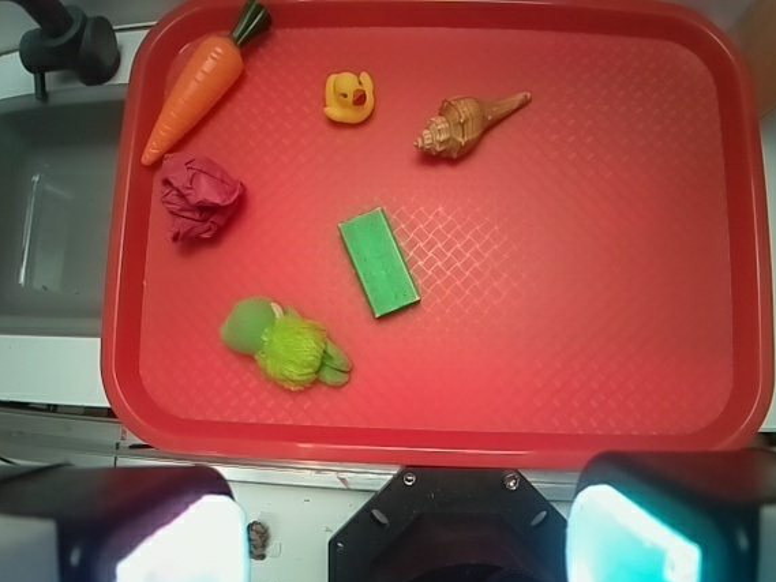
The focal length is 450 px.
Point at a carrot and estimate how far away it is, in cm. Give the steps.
Position in the image: (195, 90)
Opposite edges: (181, 69), (221, 96)
Apparent size = √((221 - 181)² + (96 - 69)²) = 48 px
True size ≈ 3.0 cm
Depth = focal length × true size / apparent size = 450 × 3.0 / 48 = 28.1 cm
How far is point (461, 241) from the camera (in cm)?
28.4
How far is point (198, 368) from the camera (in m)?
0.286
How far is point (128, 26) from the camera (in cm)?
32.0
